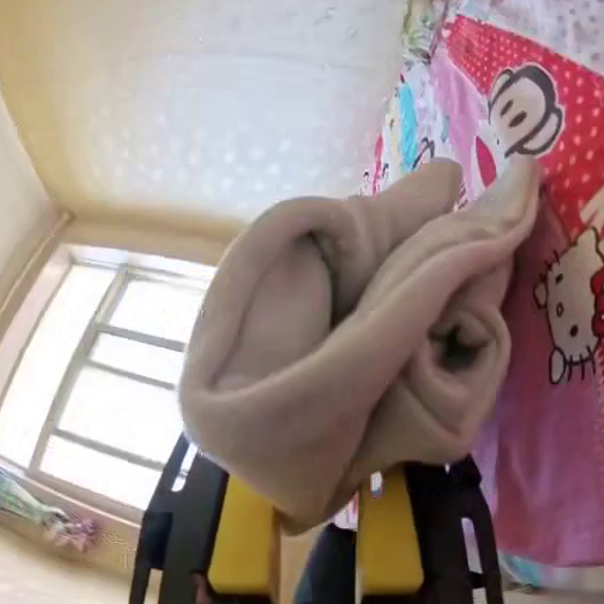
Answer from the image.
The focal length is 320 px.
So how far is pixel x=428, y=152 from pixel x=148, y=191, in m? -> My estimate is 2.077 meters.
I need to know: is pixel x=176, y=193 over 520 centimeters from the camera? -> No.
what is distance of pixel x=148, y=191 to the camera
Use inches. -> I'd say 84.3 inches.
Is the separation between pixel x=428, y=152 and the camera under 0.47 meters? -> No.
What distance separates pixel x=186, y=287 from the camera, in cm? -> Pixel x=186, y=287 sits about 238.6 centimeters away.
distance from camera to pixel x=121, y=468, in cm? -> 159.8 centimeters, roughly.
